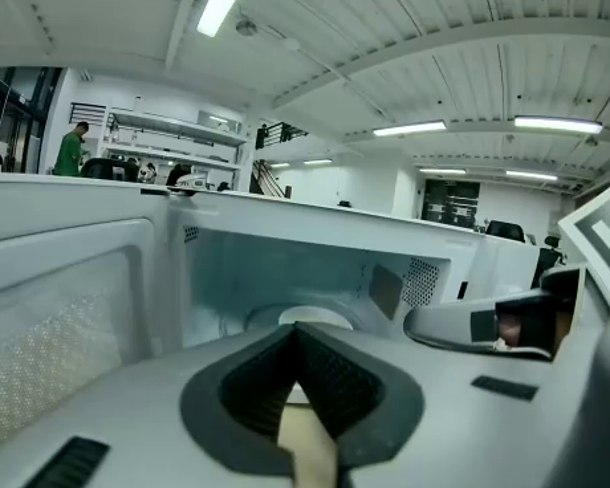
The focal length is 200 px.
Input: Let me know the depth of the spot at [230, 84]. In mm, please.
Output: About 2552 mm.
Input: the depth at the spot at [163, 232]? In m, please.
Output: Estimated at 0.147 m.
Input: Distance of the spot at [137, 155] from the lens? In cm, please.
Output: It's about 189.0 cm away.
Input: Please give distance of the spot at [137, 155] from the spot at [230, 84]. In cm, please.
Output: Around 190.2 cm, point to point.
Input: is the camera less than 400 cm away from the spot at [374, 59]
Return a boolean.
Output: true
